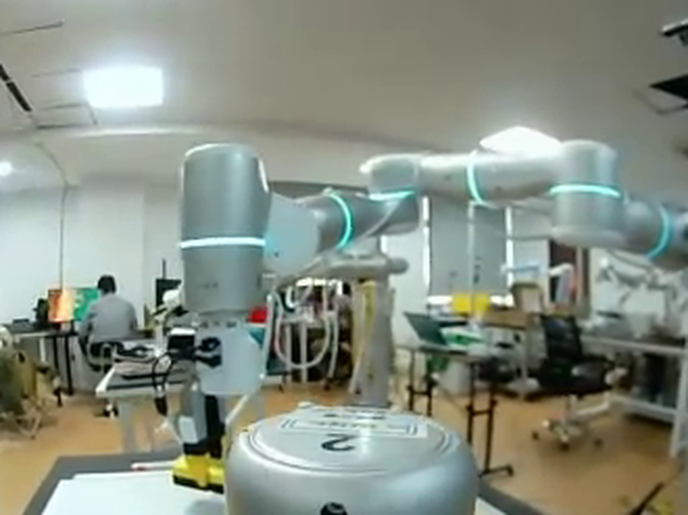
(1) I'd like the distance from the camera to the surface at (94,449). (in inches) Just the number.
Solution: 100.4
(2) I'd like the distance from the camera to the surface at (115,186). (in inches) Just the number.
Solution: 184.1
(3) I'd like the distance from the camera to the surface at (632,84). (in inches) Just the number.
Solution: 102.1
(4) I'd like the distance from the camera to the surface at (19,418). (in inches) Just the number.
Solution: 109.6
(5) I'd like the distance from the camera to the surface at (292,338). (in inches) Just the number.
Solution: 189.9
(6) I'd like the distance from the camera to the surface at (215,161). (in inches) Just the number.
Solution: 18.5
